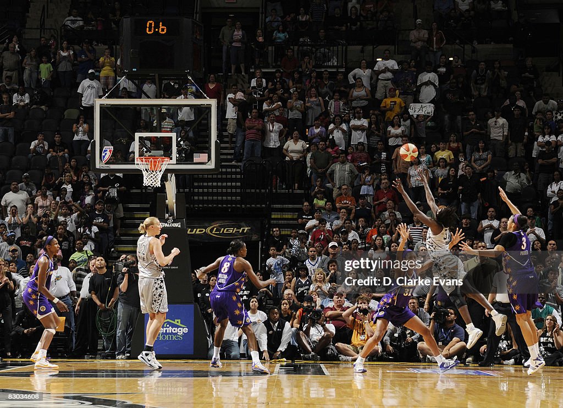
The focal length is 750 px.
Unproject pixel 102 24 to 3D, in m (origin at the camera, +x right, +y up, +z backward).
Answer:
(-5.40, 5.42, -22.48)

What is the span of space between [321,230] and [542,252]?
4.30 m

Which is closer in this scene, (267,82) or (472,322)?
(472,322)

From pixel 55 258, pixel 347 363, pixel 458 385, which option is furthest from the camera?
pixel 55 258

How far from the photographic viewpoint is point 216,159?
41.9 feet

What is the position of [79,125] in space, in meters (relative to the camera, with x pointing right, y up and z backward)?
(-5.02, 1.96, -18.55)

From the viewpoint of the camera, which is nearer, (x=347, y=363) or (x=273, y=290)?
(x=347, y=363)

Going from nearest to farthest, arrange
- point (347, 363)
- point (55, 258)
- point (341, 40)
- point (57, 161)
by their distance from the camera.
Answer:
1. point (347, 363)
2. point (55, 258)
3. point (57, 161)
4. point (341, 40)

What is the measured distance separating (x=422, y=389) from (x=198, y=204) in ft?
33.0

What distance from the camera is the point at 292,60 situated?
20578mm

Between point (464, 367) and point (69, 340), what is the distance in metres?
7.00

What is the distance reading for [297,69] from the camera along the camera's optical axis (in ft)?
67.6

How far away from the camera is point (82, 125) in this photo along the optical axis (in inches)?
728

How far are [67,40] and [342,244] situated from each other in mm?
12214

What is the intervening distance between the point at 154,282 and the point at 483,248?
5.93 meters

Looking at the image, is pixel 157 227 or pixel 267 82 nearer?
pixel 157 227

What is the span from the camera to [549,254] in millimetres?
13578

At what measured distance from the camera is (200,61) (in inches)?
526

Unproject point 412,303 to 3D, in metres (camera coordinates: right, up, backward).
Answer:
(2.18, -1.65, -12.39)

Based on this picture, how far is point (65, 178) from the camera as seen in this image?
17109mm

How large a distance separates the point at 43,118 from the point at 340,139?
7.97 metres

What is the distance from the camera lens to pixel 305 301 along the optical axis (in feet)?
42.8

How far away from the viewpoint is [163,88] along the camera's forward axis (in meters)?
17.5
